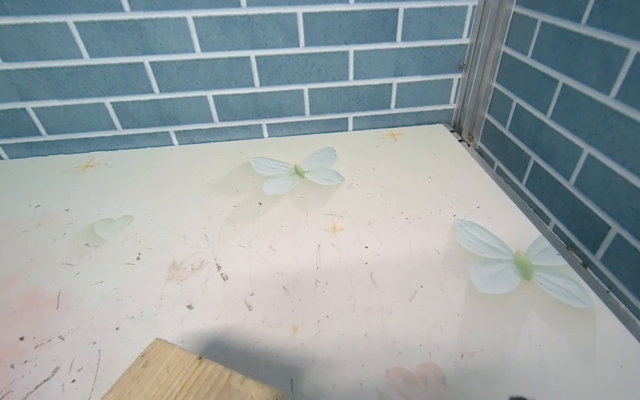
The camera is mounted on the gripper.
Please compare the point at column 389, row 2 and the point at column 241, row 290 and say which is nearer to the camera. Answer in JSON.
=> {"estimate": "point at column 241, row 290"}
Please compare the point at column 465, row 135 and the point at column 574, row 223 and say which is nearer to the camera. Answer in JSON.
=> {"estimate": "point at column 574, row 223"}
Please compare the point at column 519, row 182 and the point at column 432, row 201 and say which is nearer to the camera. Answer in JSON.
=> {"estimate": "point at column 432, row 201"}
Where along the depth axis is the point at column 471, row 62, counting from the camera, in metres? Answer in JSON.
=> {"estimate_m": 0.450}
In the actual world, the point at column 241, row 290 is how far from the point at column 519, row 182, in metres? Answer in JSON.
=> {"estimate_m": 0.372}
